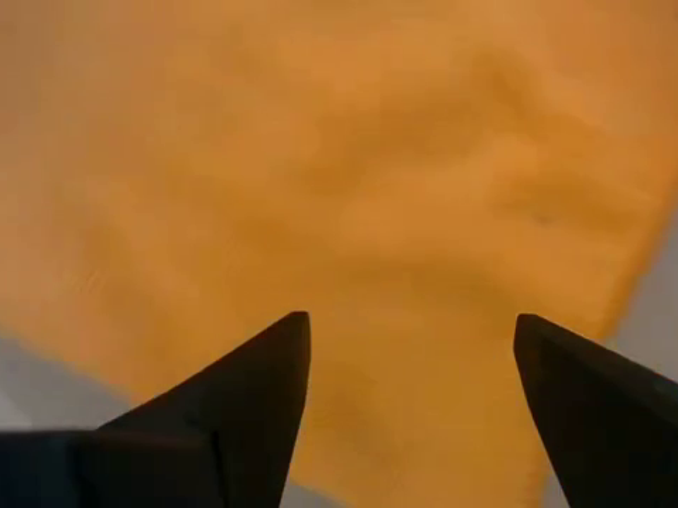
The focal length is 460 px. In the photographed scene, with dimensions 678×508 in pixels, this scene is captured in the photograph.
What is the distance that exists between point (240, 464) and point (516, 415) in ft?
0.365

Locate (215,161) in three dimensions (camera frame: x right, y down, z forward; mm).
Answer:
(-39, -29, 150)

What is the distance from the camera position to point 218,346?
0.150 m

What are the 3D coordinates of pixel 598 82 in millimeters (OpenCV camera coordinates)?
(84, -56, 141)

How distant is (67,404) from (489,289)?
0.464ft

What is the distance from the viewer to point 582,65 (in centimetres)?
14.1

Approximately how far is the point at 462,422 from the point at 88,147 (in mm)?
149

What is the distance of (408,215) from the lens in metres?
0.145

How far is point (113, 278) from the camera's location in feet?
0.502

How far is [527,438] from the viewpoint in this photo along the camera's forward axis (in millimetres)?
144

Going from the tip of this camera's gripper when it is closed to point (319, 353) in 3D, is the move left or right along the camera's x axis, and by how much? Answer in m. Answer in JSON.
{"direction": "left", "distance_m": 0.027}

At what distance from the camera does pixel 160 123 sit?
15.1 centimetres

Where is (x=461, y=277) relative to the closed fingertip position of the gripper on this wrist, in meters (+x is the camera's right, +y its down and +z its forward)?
(0.018, -0.011, 0.036)

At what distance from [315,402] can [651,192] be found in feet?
0.425

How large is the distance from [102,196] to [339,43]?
9.0 centimetres

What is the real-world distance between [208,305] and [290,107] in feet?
0.223

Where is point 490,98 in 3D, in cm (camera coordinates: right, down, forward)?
(4.9, -5.0, 14.3)

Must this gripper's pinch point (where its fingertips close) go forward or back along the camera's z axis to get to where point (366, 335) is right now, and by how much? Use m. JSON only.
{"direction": "forward", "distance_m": 0.040}

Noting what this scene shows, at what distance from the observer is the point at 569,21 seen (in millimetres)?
141

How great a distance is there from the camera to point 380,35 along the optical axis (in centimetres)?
14.5

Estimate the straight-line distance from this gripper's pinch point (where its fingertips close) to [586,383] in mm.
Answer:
39

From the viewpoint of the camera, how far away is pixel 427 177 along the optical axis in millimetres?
145
